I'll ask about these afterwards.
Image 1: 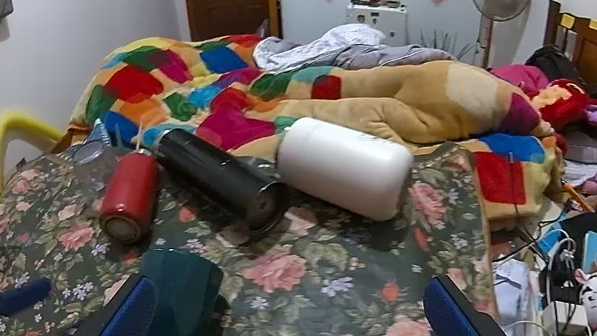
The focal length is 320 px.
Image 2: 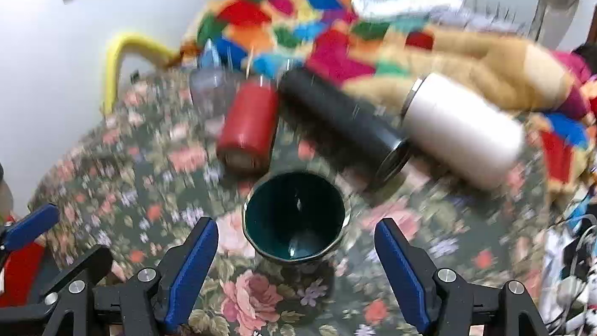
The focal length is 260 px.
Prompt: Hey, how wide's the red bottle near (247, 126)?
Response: 60 mm.

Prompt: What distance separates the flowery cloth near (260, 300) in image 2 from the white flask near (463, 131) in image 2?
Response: 256 mm.

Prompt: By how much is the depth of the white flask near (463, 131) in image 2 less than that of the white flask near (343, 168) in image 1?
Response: 86 mm.

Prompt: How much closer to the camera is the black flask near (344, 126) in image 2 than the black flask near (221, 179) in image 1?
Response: 59 mm.

